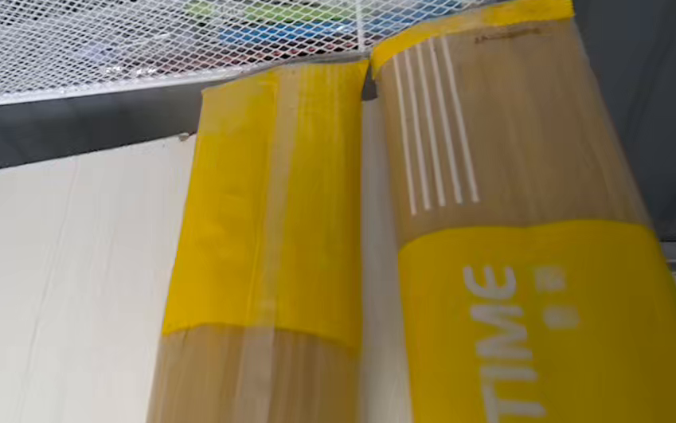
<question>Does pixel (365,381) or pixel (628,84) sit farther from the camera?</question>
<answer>Pixel (628,84)</answer>
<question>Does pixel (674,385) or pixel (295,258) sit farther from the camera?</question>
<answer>Pixel (295,258)</answer>
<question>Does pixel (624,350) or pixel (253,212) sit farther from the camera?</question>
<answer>Pixel (253,212)</answer>
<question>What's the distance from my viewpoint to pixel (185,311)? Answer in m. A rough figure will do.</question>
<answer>About 0.21 metres</answer>
